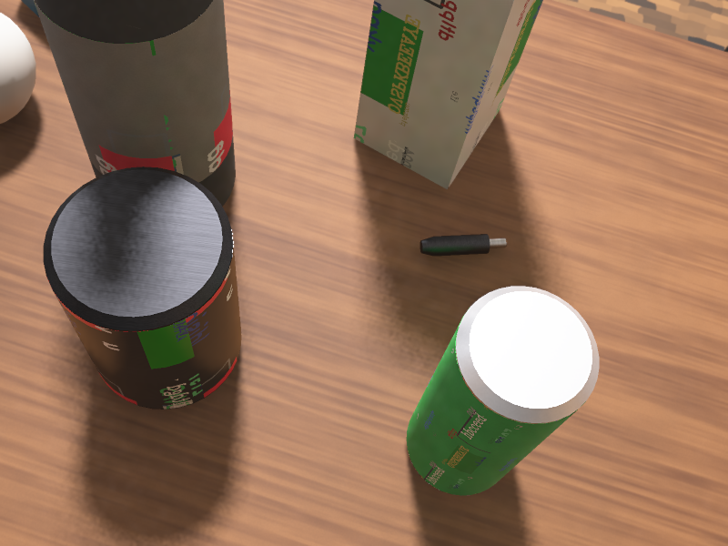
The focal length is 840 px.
The distance from the can near <501, 389> to point <117, 140> is 210 millimetres.
Between the plug near <460, 245> and the can near <501, 389>, the one closer to the camera is the can.
Of point <562, 504> and point <158, 285>, the one nearer the lens is point <158, 285>.
Point <672, 460> sits 427 millimetres from the camera.
The vector from point <160, 242> to the plug near <460, 245> has a length of 185 millimetres.
Looking through the camera, point <117, 140> is about 381 millimetres away.
Relative to the camera, point <273, 450> sits at a depth of 409 millimetres.
